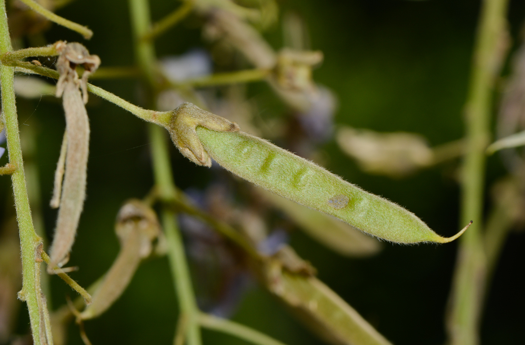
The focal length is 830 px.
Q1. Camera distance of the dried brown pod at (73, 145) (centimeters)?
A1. 9.8

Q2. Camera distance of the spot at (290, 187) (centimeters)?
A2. 10.2

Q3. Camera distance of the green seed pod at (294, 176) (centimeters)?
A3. 10.3

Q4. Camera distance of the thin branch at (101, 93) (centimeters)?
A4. 10.0

